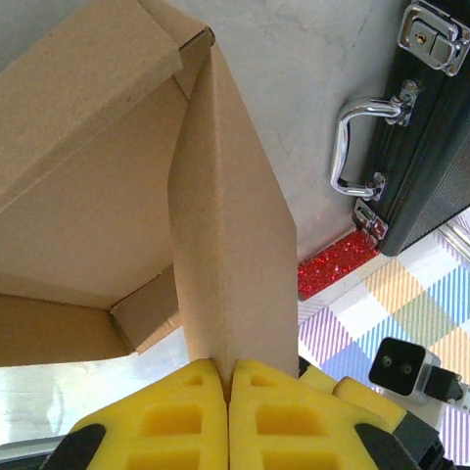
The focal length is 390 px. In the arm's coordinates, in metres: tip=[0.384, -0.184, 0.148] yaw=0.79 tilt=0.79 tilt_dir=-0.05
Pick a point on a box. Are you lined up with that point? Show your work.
Box: at (104, 211)
Where the gripper would land if lowered vertically: (202, 341)
Gap right in the picture ≈ 0.001 m
Gap up in the picture ≈ -0.051 m, ignoring height (the point only appears above the landing spot because of the viewpoint)
Picture right, in the arm's axes = (cos(yaw), sin(yaw)) = (cos(0.79), sin(0.79)) = (0.704, 0.710)
Picture up, in the arm's axes = (-sin(yaw), cos(yaw)) = (-0.710, 0.704)
Move = gap right × picture right + gap up × picture up = 0.001 × (0.704, 0.710) + (-0.051) × (-0.710, 0.704) = (0.037, -0.035) m
Target = tip + move = (0.384, -0.184) + (0.037, -0.035) = (0.421, -0.219) m
Length of the move = √(0.037² + (-0.035)²) = 0.051 m
Lined up (within 0.02 m)? 0.051 ≥ 0.02, so no
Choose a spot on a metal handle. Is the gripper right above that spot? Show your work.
Metal handle: at (395, 110)
Where the gripper would land if lowered vertically: (202, 341)
Gap right in the picture ≈ 0.187 m
Gap up in the picture ≈ -0.065 m, ignoring height (the point only appears above the landing spot because of the viewpoint)
Picture right, in the arm's axes = (cos(yaw), sin(yaw)) = (cos(0.79), sin(0.79)) = (0.704, 0.710)
Picture up, in the arm's axes = (-sin(yaw), cos(yaw)) = (-0.710, 0.704)
Move = gap right × picture right + gap up × picture up = 0.187 × (0.704, 0.710) + (-0.065) × (-0.710, 0.704) = (0.178, 0.087) m
Target = tip + move = (0.384, -0.184) + (0.178, 0.087) = (0.562, -0.097) m
Length of the move = √(0.178² + 0.087²) = 0.198 m
Lined up (within 0.02 m)? 0.198 ≥ 0.02, so no
